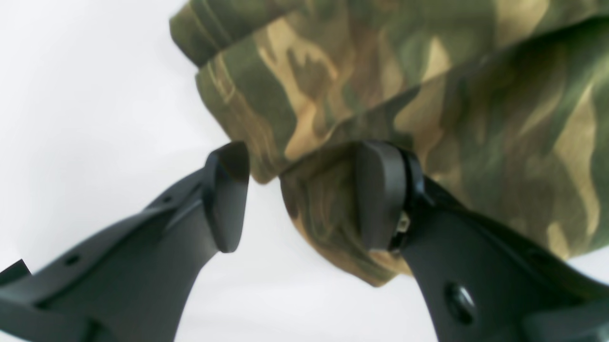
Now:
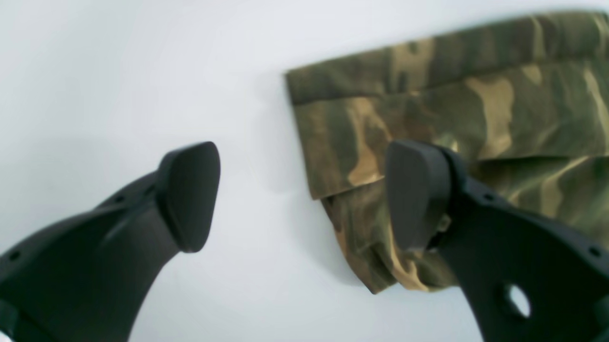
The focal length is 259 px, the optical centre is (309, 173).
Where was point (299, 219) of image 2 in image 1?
[279, 194]
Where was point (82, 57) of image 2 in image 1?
[27, 78]
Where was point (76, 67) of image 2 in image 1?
[28, 89]
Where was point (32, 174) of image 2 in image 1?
[49, 198]
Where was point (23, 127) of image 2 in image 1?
[25, 159]
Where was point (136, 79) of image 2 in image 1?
[71, 82]
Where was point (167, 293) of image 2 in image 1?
hidden
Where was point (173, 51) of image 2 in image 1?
[85, 37]
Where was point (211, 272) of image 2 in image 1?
[212, 264]
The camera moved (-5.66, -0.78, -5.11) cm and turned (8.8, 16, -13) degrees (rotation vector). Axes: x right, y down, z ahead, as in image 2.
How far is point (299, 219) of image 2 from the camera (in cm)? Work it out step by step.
Same point in image 1: (279, 194)
Lens distortion: small
Without the rotation = (279, 194) rotated by (-8.8, -16, 13) degrees = (191, 221)
Parallax in x = 191 - 299 = -108 px
Pixels from centre = 191 - 309 = -118 px
Depth = (focal length * move right - pixels from centre * move ahead) / parallax = (259 * (-5.66) - (-118) * (-5.11)) / (-108) = (-1465.94 - 602.98) / (-108) = -2068.92 / (-108) = 19.2 cm
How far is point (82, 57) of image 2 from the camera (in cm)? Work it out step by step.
Same point in image 1: (27, 78)
Lens distortion: too large to triangulate
Depth: about 17.6 cm
